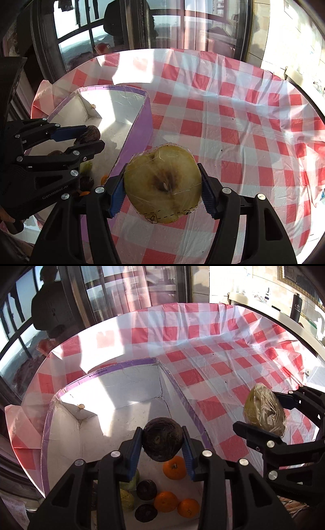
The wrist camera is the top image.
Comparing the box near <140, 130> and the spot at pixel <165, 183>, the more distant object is the box near <140, 130>.
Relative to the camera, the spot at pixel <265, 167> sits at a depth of 24.5 cm.
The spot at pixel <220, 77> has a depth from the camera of 37.5 cm.
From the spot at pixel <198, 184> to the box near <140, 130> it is 15.4 cm.
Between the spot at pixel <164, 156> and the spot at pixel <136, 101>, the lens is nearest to the spot at pixel <164, 156>.
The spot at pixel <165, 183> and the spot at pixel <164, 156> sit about 2.2 cm from each other.
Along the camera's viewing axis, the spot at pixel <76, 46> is 142.7 cm out.
